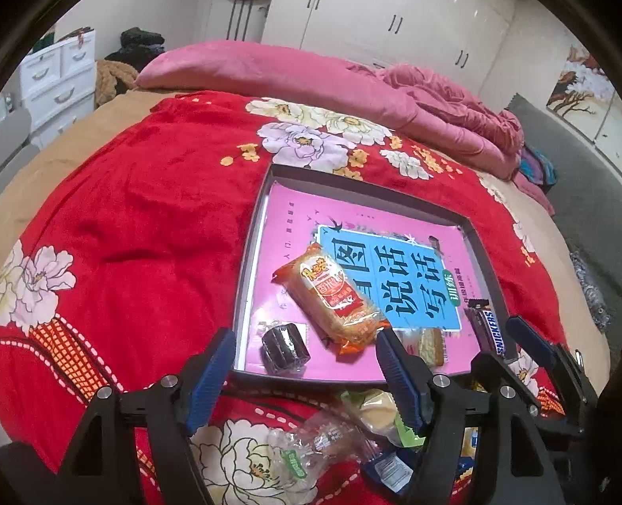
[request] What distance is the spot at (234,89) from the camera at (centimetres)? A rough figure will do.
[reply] Estimated at 48 cm.
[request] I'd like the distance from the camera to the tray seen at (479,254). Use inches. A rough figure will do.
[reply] Somewhere near 12 in.
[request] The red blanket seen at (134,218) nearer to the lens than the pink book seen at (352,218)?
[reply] yes
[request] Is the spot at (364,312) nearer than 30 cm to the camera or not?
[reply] yes
